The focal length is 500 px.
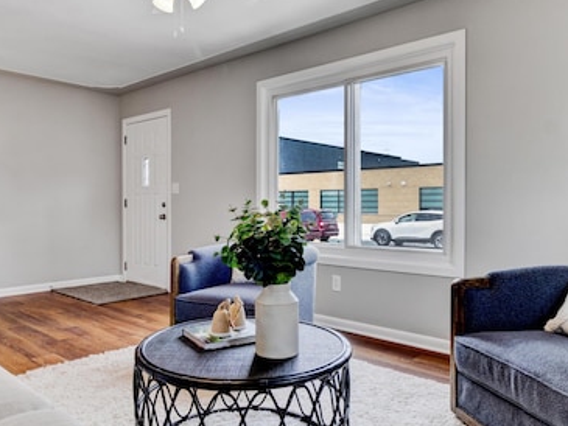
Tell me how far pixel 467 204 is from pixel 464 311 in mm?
1137

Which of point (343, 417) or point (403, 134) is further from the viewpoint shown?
point (403, 134)

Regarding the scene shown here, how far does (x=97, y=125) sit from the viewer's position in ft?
19.8

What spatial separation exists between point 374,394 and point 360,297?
1257 mm

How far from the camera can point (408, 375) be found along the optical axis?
2.81m

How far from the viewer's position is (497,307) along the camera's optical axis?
2206 millimetres

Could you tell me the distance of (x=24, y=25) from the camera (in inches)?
148

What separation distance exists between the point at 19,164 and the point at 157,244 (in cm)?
173

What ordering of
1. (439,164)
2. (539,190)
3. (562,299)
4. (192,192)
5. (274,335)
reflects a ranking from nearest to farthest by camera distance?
1. (274,335)
2. (562,299)
3. (539,190)
4. (439,164)
5. (192,192)

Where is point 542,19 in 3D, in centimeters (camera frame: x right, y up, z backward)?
(146, 109, -288)

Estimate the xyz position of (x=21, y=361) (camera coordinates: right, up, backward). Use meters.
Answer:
(-1.67, -0.94, -3.06)

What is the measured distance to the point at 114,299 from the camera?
16.3ft

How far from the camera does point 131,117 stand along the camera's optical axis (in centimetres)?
599

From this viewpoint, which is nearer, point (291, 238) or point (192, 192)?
point (291, 238)

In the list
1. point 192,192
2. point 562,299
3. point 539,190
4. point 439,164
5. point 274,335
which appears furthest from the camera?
point 192,192

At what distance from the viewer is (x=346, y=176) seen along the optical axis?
392cm

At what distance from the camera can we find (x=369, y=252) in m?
3.75

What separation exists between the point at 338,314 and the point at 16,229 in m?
3.68

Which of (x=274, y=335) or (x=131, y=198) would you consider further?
(x=131, y=198)

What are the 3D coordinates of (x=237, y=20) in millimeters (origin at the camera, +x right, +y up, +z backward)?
(-350, 1421, -3690)

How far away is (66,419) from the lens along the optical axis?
1.13m

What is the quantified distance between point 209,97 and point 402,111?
212cm

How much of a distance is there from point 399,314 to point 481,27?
6.39 feet
